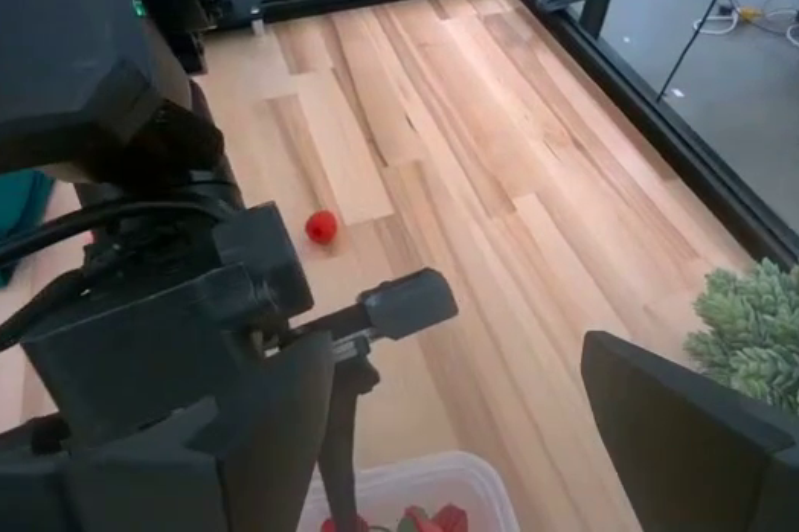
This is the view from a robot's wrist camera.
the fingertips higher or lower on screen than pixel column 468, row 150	lower
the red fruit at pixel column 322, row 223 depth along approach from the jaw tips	26.4 cm
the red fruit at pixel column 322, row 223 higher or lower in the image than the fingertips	higher
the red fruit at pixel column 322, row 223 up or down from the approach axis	down
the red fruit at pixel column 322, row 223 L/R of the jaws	left
